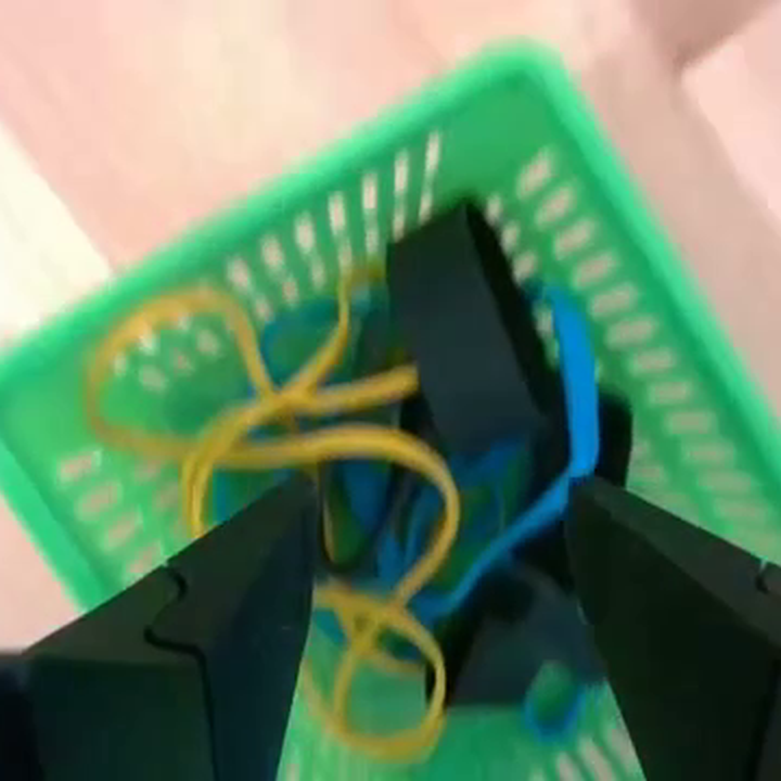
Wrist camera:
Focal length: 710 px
Question: In the gripper frame, what's the up/down move from the current aim to the black clip at <465, 346>?
Answer: up by 1.7 centimeters

Question: How much left-right adjustment before the fingers are lined up with the black clip at <465, 346>?
Answer: right by 0.5 centimeters

Question: What forward advance puts the fingertips level with the black clip at <465, 346>?
Answer: 3.0 centimeters

